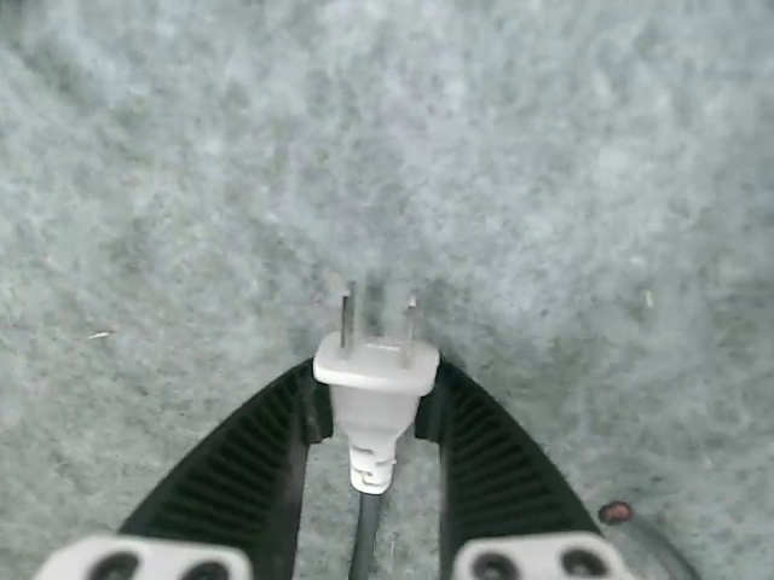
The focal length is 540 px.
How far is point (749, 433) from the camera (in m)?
0.12
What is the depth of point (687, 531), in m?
0.13
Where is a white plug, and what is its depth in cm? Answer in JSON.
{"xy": [377, 375], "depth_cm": 10.6}
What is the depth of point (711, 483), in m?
0.12
